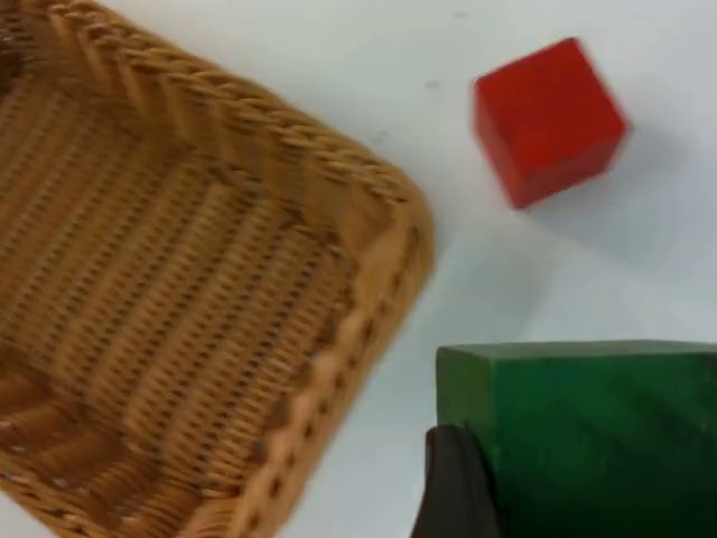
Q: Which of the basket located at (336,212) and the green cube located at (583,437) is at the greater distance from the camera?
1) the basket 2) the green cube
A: 1)
